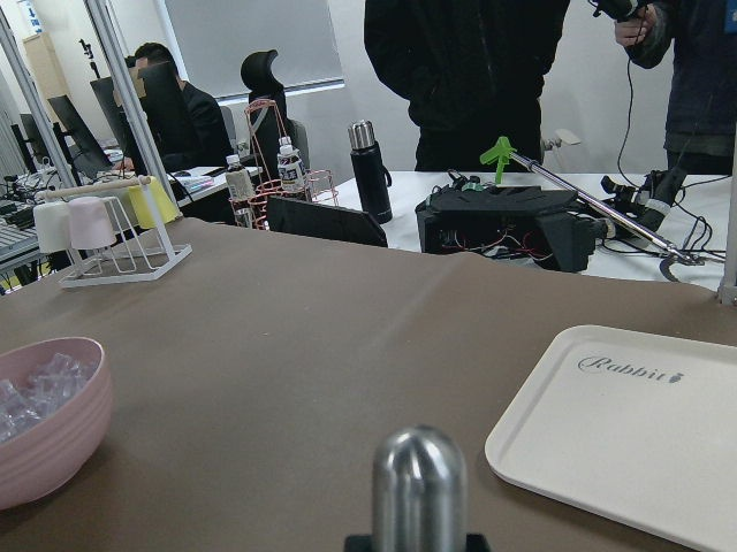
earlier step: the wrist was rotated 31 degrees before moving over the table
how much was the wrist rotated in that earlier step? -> 31 degrees
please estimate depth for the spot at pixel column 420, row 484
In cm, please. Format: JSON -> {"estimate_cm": 13.0}
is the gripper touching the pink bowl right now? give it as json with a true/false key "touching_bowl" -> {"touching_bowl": false}
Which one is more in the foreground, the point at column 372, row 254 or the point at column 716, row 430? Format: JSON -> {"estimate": "point at column 716, row 430"}
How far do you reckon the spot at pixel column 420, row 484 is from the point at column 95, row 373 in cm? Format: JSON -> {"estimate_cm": 46.4}
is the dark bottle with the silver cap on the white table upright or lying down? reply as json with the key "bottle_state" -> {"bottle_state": "upright"}
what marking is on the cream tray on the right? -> it has the word "Rabbit" written on it in a fancy grey script.
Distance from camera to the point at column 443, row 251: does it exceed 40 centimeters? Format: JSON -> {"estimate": true}
